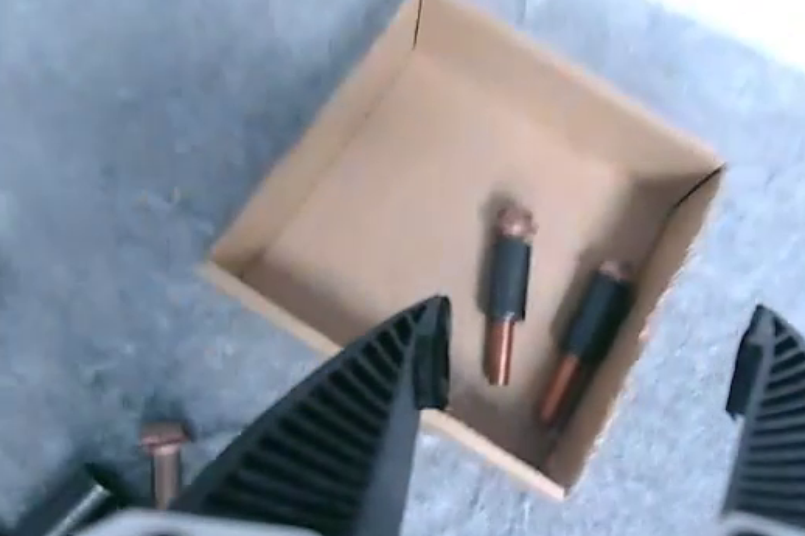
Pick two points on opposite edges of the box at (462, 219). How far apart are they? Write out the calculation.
Real size ≈ 15.2 cm
Opposite edges: (311, 126), (645, 333)
Apparent size = √((645 - 311)² + (333 - 126)²) = 393 px
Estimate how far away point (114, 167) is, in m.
0.304
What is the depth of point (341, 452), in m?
0.088
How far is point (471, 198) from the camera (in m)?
0.322
